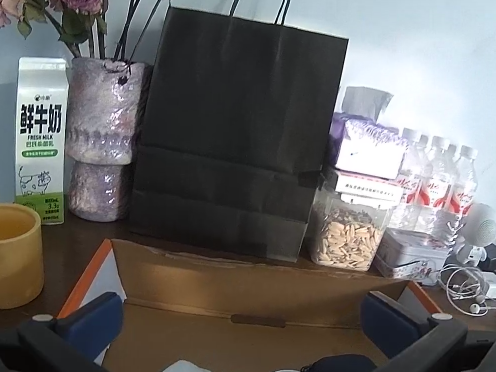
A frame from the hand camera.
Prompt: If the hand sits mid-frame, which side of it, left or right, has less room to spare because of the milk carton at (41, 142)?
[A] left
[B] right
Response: A

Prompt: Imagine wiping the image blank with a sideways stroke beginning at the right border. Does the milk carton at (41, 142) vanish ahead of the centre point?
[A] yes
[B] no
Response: B

